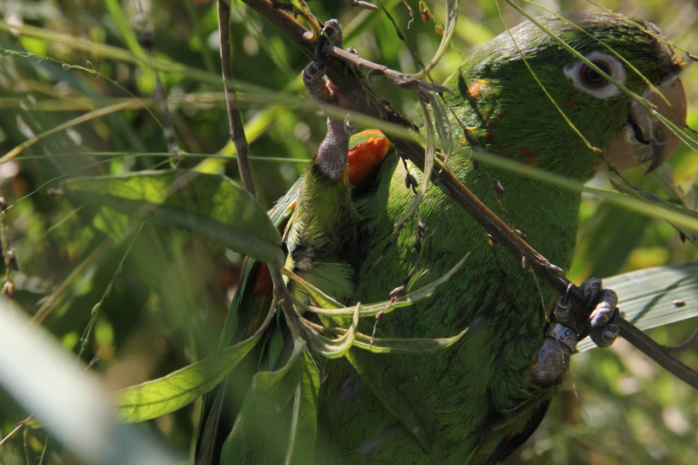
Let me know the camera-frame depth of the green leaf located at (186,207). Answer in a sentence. The green leaf located at (186,207) has a depth from the camera of 22.5 centimetres.
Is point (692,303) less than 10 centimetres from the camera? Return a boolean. False
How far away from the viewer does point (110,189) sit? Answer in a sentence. In this image, the depth of point (110,189) is roughly 21.5 centimetres.
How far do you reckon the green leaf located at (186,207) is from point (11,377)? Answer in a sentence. Taking depth into account, the green leaf located at (186,207) and point (11,377) are 5.9 centimetres apart.
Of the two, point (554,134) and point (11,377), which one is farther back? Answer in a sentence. Between point (554,134) and point (11,377), the more distant from the lens is point (554,134).
